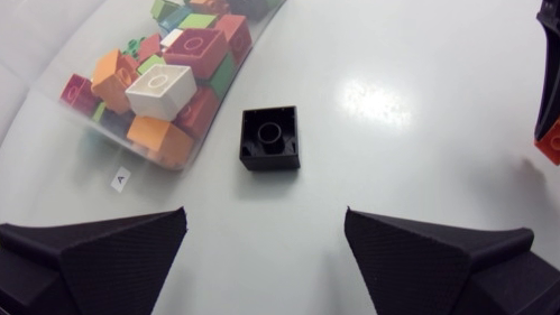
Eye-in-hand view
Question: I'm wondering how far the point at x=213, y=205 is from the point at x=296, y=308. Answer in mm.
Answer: 78

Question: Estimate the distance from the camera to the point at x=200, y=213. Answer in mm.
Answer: 149

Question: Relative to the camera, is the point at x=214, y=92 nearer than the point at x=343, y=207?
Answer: Nope.

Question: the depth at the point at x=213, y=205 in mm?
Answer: 150

